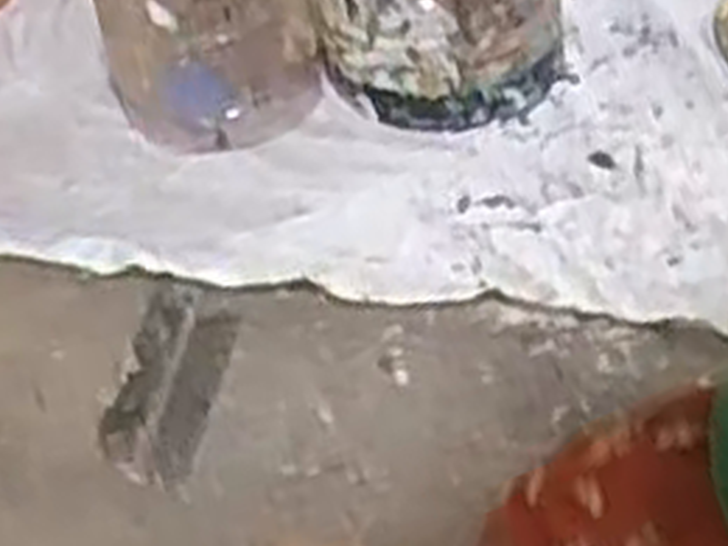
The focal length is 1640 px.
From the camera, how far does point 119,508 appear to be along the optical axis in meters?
0.550

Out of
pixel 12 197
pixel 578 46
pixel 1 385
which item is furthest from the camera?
pixel 578 46

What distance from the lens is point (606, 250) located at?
0.629 metres

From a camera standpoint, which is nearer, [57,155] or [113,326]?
[113,326]

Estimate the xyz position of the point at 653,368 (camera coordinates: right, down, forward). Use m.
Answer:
(0.101, 0.033, 0.572)

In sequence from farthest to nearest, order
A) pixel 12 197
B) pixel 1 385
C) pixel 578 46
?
pixel 578 46
pixel 12 197
pixel 1 385

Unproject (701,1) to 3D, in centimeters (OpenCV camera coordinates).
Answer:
(15.7, -12.6, 74.8)

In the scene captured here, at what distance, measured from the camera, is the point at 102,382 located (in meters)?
0.590

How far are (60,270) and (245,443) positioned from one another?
113 mm

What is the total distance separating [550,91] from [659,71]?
52mm

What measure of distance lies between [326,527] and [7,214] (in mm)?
204

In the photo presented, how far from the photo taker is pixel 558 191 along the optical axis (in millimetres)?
653

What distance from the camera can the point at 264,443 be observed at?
56.2 centimetres

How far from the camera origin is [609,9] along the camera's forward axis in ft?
2.447

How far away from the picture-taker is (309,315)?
1.978 feet

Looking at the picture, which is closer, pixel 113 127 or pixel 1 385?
pixel 1 385

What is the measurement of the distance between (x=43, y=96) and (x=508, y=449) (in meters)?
0.293

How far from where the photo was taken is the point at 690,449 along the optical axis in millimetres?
334

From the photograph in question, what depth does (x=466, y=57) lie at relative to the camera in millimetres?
663

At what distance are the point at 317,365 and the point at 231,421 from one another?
0.037 meters

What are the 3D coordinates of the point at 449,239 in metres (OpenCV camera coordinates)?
(0.033, -0.013, 0.639)

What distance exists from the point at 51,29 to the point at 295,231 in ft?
0.626

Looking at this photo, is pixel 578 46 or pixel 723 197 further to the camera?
pixel 578 46
